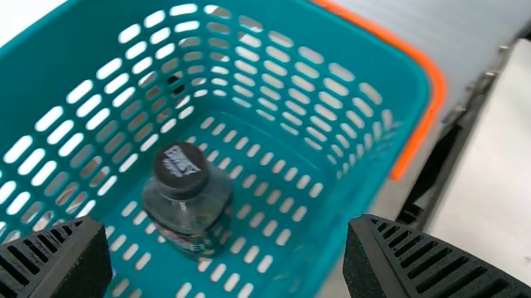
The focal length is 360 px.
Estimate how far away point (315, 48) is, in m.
0.330
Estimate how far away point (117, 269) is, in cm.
38.5
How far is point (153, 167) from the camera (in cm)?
25.1
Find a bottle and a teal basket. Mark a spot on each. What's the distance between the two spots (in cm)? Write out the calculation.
Bottle: at (188, 192), depth ≈ 24.9 cm
Teal basket: at (293, 99), depth ≈ 39.3 cm
Difference across the image ≈ 13.5 cm
Depth difference = 39.3 - 24.9 = 14.4 cm
Total distance = √(difference across the image² + depth difference²) = √(13.5² + 14.4²) = 19.7 cm
